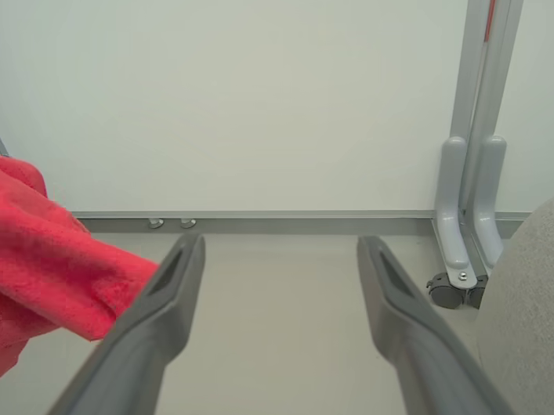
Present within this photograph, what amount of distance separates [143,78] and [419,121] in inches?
20.33

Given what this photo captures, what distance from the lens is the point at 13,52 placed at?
28.65 inches

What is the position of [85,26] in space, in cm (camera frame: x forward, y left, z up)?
(68.1, 34.7, 32.8)

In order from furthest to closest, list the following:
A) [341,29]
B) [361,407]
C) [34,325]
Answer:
[341,29]
[361,407]
[34,325]

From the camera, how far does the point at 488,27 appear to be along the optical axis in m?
0.59

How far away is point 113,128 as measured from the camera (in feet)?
2.59

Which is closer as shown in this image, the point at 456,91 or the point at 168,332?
the point at 168,332

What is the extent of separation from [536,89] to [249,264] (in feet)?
1.98

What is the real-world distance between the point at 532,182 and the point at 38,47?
95.9cm

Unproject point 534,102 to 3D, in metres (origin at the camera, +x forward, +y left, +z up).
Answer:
(0.635, -0.422, 0.173)

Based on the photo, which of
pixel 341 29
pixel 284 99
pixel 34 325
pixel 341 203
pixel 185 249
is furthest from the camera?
pixel 341 203

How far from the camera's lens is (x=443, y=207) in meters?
0.75

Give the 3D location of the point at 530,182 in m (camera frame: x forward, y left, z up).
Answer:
(0.713, -0.465, 0.045)

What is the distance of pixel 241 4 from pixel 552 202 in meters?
0.53

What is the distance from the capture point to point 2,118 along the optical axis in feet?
2.69

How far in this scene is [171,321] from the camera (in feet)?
0.28

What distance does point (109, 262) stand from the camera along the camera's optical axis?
205 mm

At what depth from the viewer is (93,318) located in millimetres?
208

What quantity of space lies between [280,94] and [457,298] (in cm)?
46.9

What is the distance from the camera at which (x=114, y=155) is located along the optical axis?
82.9 cm

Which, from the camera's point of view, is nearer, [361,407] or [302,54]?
[361,407]

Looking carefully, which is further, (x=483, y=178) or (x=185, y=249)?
(x=483, y=178)

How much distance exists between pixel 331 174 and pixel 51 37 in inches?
23.30
